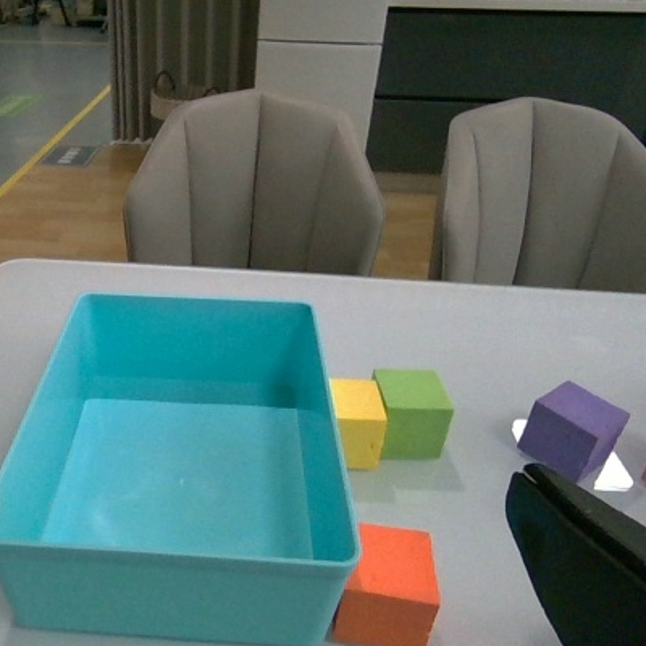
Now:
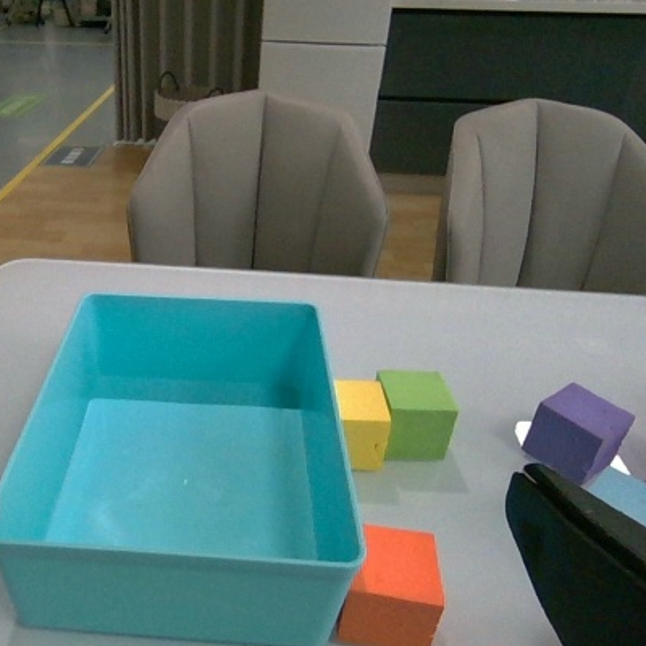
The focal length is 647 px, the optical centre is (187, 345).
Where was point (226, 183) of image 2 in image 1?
[223, 182]
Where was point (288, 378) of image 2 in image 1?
[284, 377]
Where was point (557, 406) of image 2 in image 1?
[553, 404]
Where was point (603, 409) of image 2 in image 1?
[598, 407]
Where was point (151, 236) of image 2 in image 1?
[147, 235]
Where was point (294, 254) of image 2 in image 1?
[291, 253]
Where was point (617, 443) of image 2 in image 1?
[612, 441]
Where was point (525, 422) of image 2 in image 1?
[521, 420]
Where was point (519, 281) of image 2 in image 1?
[515, 280]
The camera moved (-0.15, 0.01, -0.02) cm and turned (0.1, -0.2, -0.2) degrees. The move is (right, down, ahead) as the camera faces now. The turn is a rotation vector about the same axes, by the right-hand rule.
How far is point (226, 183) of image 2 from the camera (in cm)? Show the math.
Match in image 1: (223, 182)
Lens distortion: small
Without the rotation = (223, 182) rotated by (-0.1, 0.2, 0.2) degrees = (226, 183)
Parallax in x = 226 - 226 = 0 px, too small to triangulate
Estimated depth ~ 102.1 cm
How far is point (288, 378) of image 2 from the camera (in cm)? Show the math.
Match in image 1: (284, 377)
Lens distortion: small
Without the rotation = (284, 377) rotated by (-0.1, 0.2, 0.2) degrees = (286, 378)
Parallax in x = 286 - 288 = -2 px, too small to triangulate
Estimated depth ~ 68.4 cm
